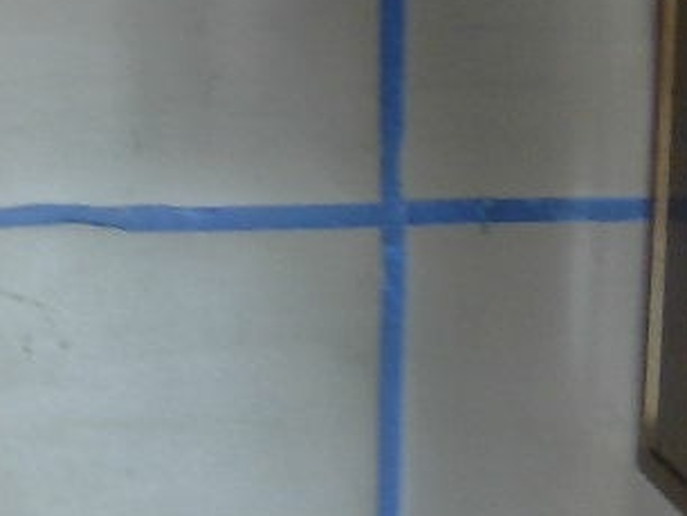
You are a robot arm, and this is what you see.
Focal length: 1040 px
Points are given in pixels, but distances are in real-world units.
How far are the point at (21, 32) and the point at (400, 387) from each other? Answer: 20.5 cm
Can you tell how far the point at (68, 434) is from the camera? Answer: 41.5 cm
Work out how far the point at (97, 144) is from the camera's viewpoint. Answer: 39.3 cm
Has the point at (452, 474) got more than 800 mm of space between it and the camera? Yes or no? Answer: no
